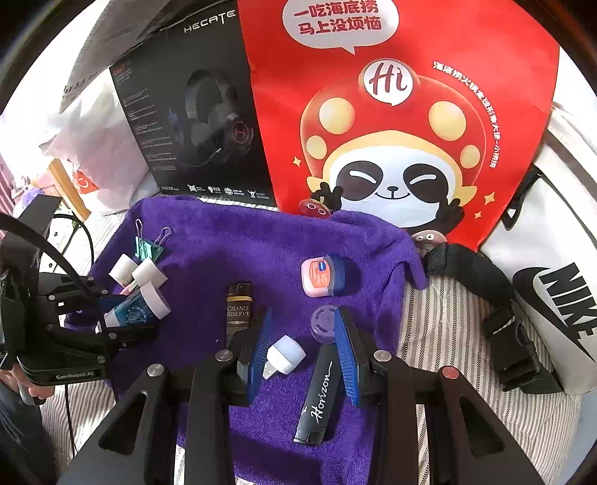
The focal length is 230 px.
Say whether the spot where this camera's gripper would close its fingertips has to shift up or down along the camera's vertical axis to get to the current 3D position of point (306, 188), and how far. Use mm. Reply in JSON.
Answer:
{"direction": "up", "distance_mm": 95}

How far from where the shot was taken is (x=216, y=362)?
7.1cm

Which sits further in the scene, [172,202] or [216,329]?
[172,202]

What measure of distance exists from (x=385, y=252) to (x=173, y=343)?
0.203 m

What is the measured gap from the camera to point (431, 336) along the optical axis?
0.166m

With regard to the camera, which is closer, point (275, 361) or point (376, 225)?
point (275, 361)

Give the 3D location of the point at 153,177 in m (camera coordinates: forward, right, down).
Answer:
(0.297, -0.241, -0.122)

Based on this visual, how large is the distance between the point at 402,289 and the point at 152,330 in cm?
21.1

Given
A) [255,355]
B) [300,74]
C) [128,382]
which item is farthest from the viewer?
[128,382]

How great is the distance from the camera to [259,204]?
0.271 meters

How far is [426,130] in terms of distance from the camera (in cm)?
12.5

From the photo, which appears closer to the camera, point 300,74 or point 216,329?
point 300,74

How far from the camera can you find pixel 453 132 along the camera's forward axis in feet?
0.383

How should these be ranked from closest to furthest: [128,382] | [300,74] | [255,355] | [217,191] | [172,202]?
[255,355] → [300,74] → [128,382] → [172,202] → [217,191]

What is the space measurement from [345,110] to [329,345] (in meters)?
0.169

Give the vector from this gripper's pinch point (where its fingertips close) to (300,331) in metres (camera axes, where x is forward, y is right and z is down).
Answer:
(0.046, -0.004, 0.026)

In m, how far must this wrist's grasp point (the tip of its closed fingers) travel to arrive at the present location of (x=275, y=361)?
0.046

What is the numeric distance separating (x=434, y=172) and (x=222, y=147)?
0.204 m

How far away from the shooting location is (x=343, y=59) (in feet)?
0.353

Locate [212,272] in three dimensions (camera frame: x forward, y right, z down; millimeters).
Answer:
(215, -90, 19)

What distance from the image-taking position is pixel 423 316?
178mm

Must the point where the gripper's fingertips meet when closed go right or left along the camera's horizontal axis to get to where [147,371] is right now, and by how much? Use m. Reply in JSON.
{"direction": "left", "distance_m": 0.056}

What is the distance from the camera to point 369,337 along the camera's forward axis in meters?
0.090

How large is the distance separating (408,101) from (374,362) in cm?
15.2

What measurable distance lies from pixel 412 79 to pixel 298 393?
0.758 feet

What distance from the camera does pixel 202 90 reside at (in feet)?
0.526

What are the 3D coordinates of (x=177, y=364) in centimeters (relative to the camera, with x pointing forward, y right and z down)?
(16.1, -11.0, 9.7)
